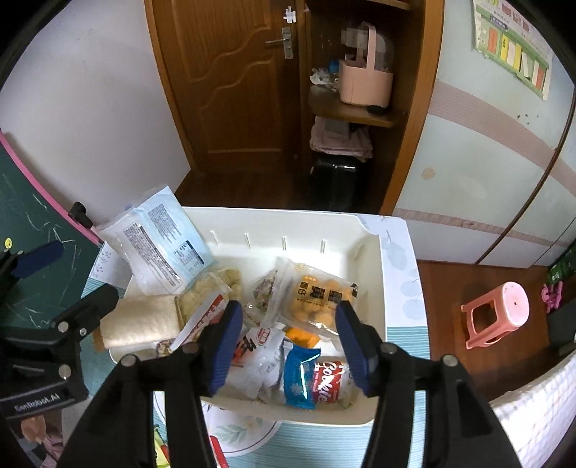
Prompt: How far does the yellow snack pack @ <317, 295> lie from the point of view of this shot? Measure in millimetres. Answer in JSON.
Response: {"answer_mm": 255}

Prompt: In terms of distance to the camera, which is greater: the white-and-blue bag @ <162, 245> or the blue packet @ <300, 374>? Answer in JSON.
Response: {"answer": "white-and-blue bag"}

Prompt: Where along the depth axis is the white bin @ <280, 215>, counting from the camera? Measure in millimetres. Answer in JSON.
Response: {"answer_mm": 294}

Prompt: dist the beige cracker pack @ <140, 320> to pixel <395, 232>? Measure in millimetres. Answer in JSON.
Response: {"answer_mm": 422}

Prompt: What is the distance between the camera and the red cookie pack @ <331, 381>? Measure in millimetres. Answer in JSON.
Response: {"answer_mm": 224}

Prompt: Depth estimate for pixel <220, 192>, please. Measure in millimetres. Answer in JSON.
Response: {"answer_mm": 1454}

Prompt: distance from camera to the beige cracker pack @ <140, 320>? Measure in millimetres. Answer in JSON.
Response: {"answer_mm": 210}

